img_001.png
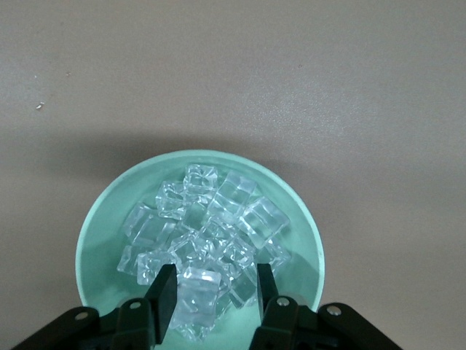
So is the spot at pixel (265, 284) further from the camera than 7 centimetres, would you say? yes
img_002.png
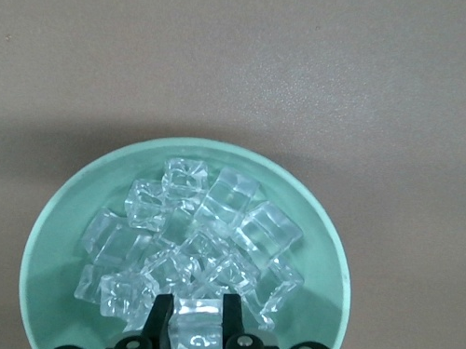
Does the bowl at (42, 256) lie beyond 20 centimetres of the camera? no
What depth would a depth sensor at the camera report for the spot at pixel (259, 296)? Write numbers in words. seventeen centimetres
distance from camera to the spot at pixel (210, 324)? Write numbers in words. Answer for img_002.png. fifteen centimetres
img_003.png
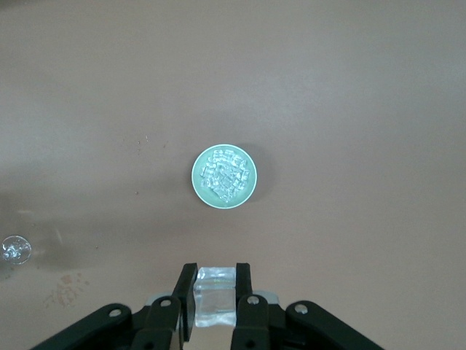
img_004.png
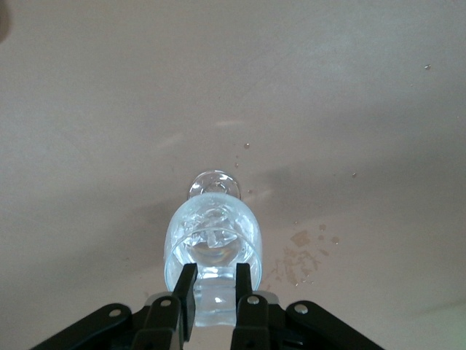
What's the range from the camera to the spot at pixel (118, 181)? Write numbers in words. thirty-six centimetres
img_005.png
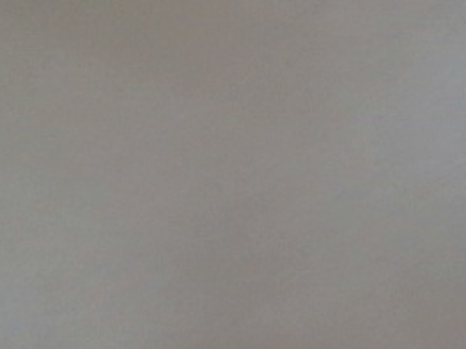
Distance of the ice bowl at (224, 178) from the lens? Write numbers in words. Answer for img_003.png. sixty centimetres
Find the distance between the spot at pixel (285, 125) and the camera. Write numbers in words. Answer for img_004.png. thirty-six centimetres
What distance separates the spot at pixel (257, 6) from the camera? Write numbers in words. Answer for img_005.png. fifty-one centimetres
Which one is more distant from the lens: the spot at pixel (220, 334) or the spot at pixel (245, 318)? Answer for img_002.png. the spot at pixel (245, 318)
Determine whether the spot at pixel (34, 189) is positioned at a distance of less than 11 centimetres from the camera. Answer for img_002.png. no
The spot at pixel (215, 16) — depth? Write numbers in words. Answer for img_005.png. fifty-one centimetres
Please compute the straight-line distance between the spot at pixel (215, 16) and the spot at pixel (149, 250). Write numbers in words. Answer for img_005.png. seventeen centimetres
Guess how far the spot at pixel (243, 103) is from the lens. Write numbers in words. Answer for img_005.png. fifty centimetres
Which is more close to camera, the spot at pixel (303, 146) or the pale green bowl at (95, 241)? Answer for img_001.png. the pale green bowl at (95, 241)
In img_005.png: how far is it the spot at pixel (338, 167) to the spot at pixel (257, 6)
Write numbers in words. thirteen centimetres
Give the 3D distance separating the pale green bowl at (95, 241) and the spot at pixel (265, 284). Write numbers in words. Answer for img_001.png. ten centimetres
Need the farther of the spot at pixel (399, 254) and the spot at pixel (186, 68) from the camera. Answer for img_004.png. the spot at pixel (399, 254)
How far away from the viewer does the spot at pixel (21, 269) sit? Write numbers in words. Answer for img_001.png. twenty-one centimetres
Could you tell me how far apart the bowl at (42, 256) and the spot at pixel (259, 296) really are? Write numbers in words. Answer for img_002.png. ten centimetres
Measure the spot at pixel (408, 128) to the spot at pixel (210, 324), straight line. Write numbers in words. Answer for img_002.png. fourteen centimetres
